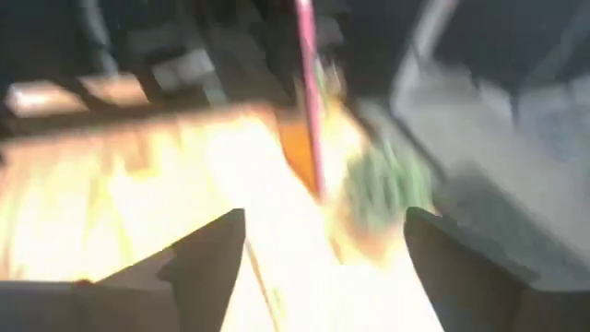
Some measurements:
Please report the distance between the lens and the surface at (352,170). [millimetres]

444 mm.

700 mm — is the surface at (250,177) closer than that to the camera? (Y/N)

Y.

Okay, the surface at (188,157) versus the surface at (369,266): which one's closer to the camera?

The surface at (369,266).

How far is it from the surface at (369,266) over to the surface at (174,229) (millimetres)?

295 mm.

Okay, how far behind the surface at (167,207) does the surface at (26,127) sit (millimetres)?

71 mm.

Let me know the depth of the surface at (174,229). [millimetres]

444 mm.

